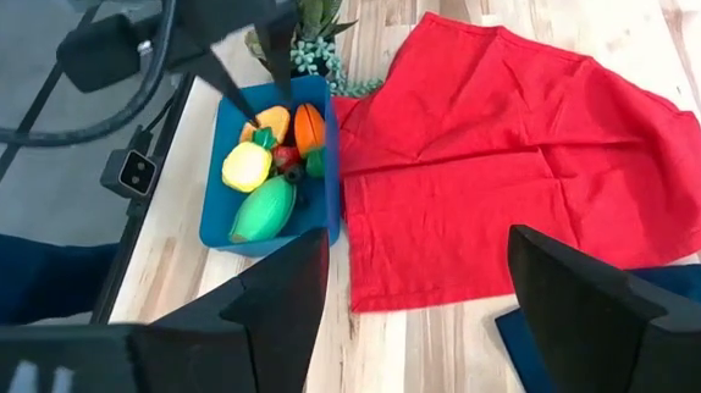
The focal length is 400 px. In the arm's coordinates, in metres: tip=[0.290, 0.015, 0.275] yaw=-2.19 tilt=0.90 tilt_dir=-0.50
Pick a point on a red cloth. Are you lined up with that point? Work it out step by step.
Red cloth: at (504, 136)
Going straight down, the gripper lands at: (446, 354)
Offset right in the picture ~ 0.078 m
Offset up in the picture ~ 0.213 m
Picture right, in the arm's axes = (cos(yaw), sin(yaw)) = (cos(-2.19), sin(-2.19)) = (-0.580, -0.814)
Picture up, in the arm's axes = (-sin(yaw), cos(yaw)) = (0.814, -0.580)
Move = offset right * picture right + offset up * picture up = 0.078 * (-0.580, -0.814) + 0.213 * (0.814, -0.580) = (0.128, -0.187) m
Target = tip + move = (0.290, 0.015) + (0.128, -0.187) = (0.418, -0.172) m
Distance to move = sqrt(0.128**2 + (-0.187)**2) = 0.227 m
Lined up (within 0.02 m)? 0.227 >= 0.02, so no
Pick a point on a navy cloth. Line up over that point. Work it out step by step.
Navy cloth: at (700, 282)
Going straight down, the gripper lands at: (446, 354)
Offset right in the picture ~ 0.215 m
Offset up in the picture ~ 0.049 m
Picture right, in the arm's axes = (cos(yaw), sin(yaw)) = (cos(-2.19), sin(-2.19)) = (-0.580, -0.814)
Picture up, in the arm's axes = (-sin(yaw), cos(yaw)) = (0.814, -0.580)
Move = offset right * picture right + offset up * picture up = 0.215 * (-0.580, -0.814) + 0.049 * (0.814, -0.580) = (-0.085, -0.203) m
Target = tip + move = (0.290, 0.015) + (-0.085, -0.203) = (0.205, -0.188) m
Distance to move = sqrt((-0.085)**2 + (-0.203)**2) = 0.220 m
Lined up before moving (within 0.02 m)? 0.220 >= 0.02, so no
